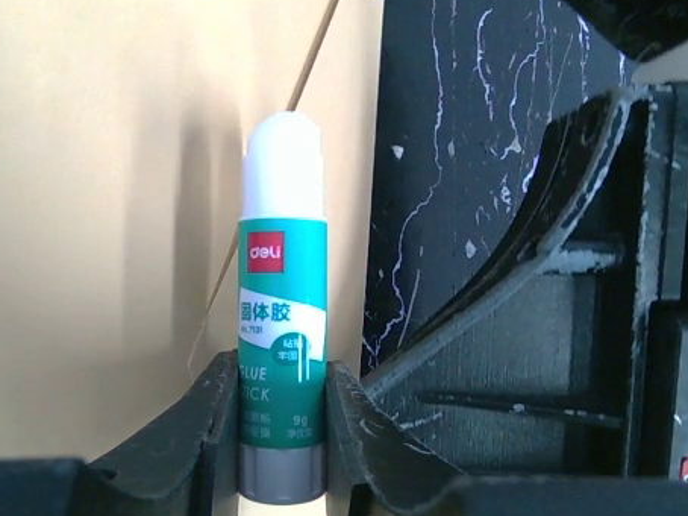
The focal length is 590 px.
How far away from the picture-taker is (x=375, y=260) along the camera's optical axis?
18.7cm

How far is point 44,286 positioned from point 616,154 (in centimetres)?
13.0

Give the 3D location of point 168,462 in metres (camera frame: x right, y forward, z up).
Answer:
(-0.024, 0.079, -0.029)

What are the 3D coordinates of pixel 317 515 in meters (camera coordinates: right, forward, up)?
(-0.008, 0.170, -0.076)

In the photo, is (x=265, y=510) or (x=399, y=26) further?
(x=399, y=26)

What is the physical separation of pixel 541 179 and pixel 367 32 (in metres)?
0.069

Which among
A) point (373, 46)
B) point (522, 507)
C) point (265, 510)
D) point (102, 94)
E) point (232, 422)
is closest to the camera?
point (522, 507)

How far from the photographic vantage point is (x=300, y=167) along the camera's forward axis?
124 mm

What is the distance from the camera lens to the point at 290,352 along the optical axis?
119 mm

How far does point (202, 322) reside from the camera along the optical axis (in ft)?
0.480

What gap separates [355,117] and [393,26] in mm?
36

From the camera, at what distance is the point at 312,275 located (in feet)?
0.406

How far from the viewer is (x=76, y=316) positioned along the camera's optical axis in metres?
0.125

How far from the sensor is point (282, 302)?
0.120 metres

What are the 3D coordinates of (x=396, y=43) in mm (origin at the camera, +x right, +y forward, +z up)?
(16, 194, 68)

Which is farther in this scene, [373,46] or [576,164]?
[373,46]

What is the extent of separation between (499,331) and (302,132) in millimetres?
70

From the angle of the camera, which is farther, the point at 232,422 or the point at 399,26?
the point at 399,26

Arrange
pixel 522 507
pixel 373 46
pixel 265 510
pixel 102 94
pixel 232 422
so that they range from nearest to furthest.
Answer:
pixel 522 507, pixel 232 422, pixel 102 94, pixel 265 510, pixel 373 46

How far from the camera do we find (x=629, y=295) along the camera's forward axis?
13.8cm

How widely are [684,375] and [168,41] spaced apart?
0.447ft

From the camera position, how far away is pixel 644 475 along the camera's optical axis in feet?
0.443
